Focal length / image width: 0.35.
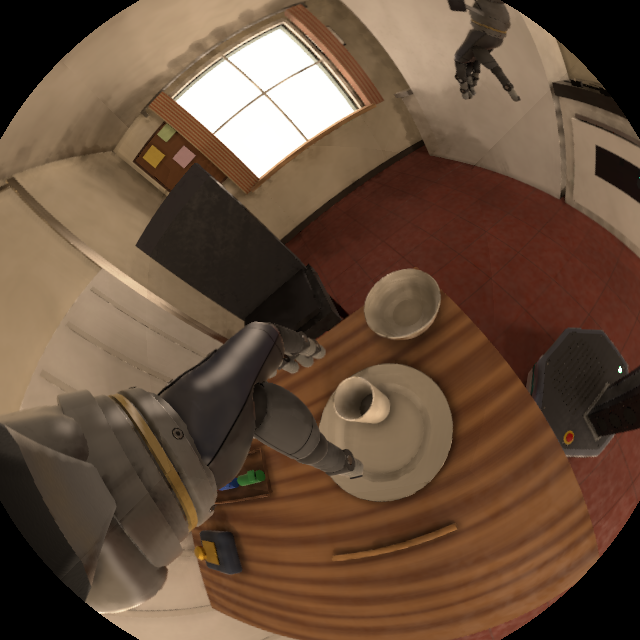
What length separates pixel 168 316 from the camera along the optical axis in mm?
1090

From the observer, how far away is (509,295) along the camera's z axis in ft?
2.979

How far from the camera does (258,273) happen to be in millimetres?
1118

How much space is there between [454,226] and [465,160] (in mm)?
1134

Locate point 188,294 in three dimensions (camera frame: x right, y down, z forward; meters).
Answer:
(-1.002, -0.194, 1.476)

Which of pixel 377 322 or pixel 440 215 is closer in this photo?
pixel 377 322

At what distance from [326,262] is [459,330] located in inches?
71.61

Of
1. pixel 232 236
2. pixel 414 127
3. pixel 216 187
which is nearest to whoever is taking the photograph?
pixel 216 187

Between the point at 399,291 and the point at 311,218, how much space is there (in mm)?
2612

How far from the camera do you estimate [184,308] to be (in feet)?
4.454

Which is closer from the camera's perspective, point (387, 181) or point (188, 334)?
point (188, 334)

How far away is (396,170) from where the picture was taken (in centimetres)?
224.1

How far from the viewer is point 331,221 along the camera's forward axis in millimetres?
2433

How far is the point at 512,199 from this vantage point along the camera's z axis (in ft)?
3.577

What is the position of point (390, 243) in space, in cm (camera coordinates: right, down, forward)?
(57.4, -62.3, 166.9)

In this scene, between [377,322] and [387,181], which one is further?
[387,181]

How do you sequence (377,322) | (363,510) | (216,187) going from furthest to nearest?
1. (216,187)
2. (377,322)
3. (363,510)

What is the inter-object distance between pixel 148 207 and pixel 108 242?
85.3 cm

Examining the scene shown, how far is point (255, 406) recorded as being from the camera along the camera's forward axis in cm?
8.7

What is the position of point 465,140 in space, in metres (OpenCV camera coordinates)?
(1.417, -1.749, 1.311)

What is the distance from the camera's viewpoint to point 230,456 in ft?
0.209

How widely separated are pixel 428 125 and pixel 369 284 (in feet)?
6.755

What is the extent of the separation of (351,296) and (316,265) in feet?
2.182
